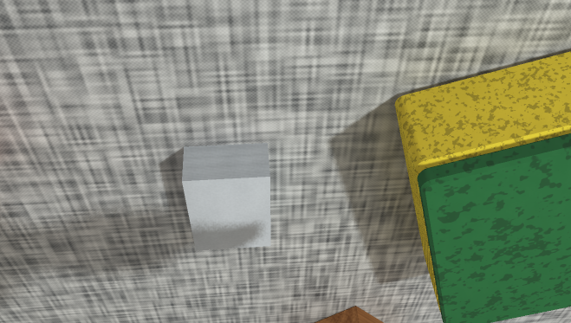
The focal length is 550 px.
**I'd like to know which is nearer the camera: the block seen at (228, 195) or the sponge seen at (532, 182).**
the sponge

**The spot at pixel (561, 92) to the spot at pixel (177, 76), how far (meters)? A rough figure will do.**
0.11 meters

**What's the distance from my viewpoint to the spot at pixel (558, 192) (meters)? A rough figure will do.**
0.16 meters

**How far does the camera sit from the spot at pixel (177, 76) (meters)? A rough figure will do.**
0.16 meters

**depth from camera for the spot at pixel (507, 92)
Report lengths in meters. A rough figure will do.**
0.16 meters

